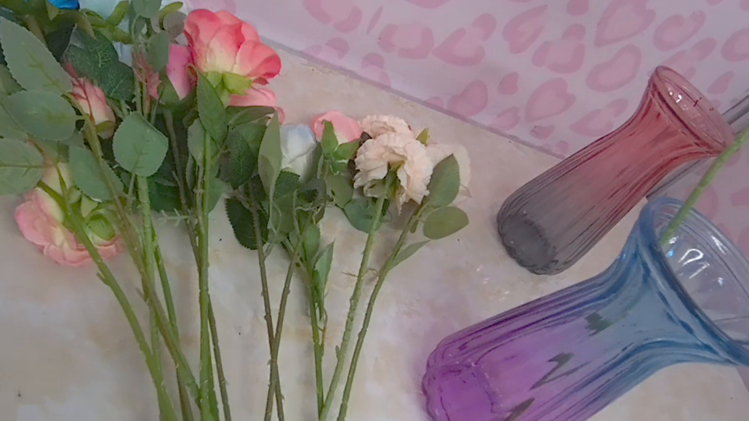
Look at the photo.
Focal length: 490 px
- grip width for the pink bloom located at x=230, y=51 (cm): 4.7
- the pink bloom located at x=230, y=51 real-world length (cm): 7.5
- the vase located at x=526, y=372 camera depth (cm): 33.5
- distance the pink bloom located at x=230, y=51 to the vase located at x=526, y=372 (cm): 32.6
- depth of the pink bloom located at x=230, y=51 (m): 0.407
